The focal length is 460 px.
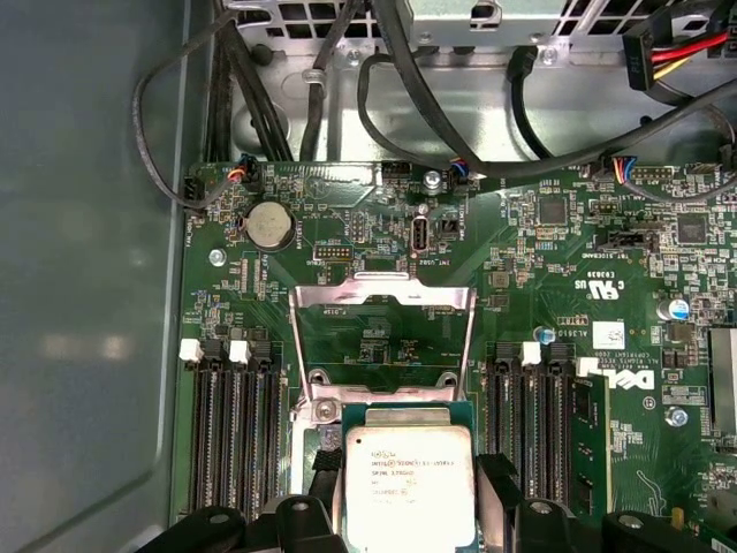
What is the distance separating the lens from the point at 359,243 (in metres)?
0.20

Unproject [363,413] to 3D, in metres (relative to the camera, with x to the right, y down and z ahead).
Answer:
(-0.002, 0.045, 0.158)

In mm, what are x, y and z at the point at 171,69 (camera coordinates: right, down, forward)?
(-85, -91, 193)

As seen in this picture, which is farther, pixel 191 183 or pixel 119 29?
pixel 191 183

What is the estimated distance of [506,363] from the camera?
0.18 meters

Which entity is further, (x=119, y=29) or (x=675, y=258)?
(x=675, y=258)

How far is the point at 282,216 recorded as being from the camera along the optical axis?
198 millimetres

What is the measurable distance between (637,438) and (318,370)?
135mm

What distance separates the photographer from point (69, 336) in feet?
0.45

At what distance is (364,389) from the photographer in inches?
7.30

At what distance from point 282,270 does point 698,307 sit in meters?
0.18

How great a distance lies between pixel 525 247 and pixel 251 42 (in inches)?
6.39

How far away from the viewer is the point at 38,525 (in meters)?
0.13

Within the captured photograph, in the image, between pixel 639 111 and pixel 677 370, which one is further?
pixel 639 111

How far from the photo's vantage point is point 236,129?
0.23m

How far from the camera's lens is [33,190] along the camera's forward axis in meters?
0.12

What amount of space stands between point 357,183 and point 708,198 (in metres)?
0.15
